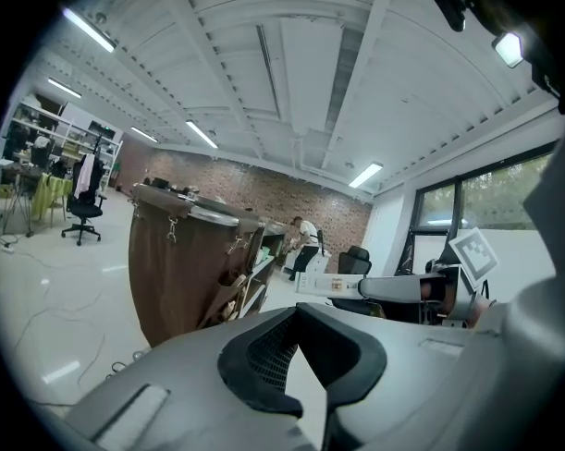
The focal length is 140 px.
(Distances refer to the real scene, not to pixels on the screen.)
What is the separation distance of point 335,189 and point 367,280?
3661 millimetres

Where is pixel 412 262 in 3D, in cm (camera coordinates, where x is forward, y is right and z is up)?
(190.8, 236.9, -65.4)

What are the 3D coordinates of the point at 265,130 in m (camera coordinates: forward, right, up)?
(2.688, -0.373, 2.042)

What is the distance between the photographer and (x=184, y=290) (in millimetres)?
276

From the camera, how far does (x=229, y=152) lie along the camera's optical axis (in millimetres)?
3774

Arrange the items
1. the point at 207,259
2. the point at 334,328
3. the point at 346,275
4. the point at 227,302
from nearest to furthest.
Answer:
the point at 334,328
the point at 346,275
the point at 207,259
the point at 227,302

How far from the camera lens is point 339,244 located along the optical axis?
340.0cm

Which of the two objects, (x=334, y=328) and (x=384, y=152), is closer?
(x=334, y=328)

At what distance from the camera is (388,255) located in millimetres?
2146

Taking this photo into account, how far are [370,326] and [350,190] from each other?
152.86 inches

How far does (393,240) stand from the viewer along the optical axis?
7.054ft

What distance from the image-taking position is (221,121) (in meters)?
2.693

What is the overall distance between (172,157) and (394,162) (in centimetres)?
636.5

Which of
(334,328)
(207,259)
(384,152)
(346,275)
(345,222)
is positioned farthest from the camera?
(345,222)

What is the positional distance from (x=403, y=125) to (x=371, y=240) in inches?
97.81

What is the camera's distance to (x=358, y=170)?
2.853 meters

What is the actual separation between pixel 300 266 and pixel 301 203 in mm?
1596

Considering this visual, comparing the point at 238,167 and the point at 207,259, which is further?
the point at 238,167

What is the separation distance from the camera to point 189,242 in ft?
0.888

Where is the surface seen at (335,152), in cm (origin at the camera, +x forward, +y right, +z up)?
(258.3, 106.7, 150.5)

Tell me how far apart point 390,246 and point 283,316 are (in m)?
2.938

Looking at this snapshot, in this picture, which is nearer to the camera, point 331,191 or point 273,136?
point 273,136

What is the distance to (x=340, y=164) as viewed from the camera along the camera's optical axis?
2931mm
